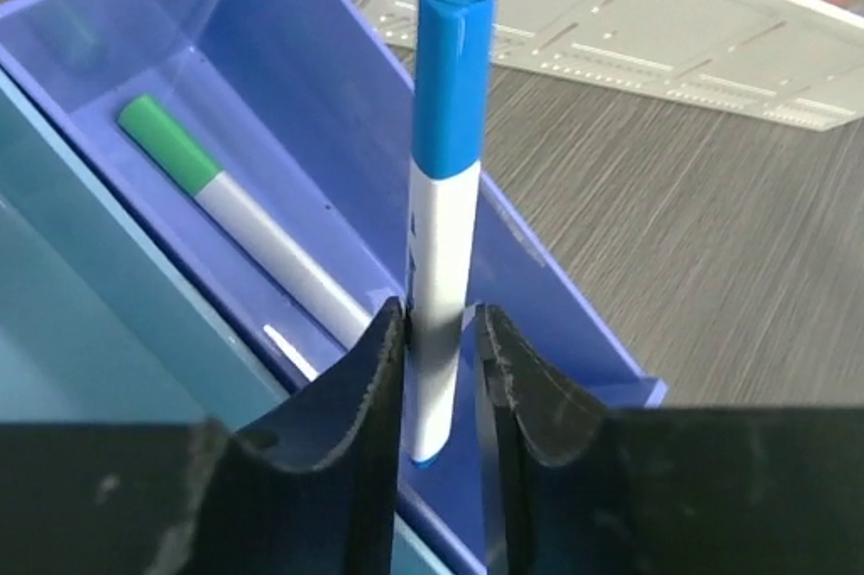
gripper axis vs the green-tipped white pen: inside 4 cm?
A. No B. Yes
A
